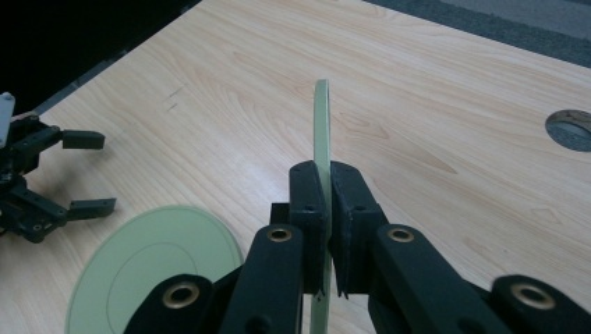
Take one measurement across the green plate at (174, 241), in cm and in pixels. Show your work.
True size ≈ 15.0 cm
Opposite edges: (70, 307), (222, 223)
Apparent size = √((222 - 70)² + (307 - 223)²) = 174 px
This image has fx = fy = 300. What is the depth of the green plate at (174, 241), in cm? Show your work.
Distance from the camera = focal length × true size / apparent size = 300 × 15.0 / 174 = 25.9 cm
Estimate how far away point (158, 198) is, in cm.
32.2
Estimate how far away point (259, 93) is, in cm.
37.7
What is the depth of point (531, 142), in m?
0.28
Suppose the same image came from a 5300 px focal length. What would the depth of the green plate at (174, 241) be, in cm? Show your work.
Distance from the camera = focal length × true size / apparent size = 5300 × 15.0 / 174 = 456.9 cm
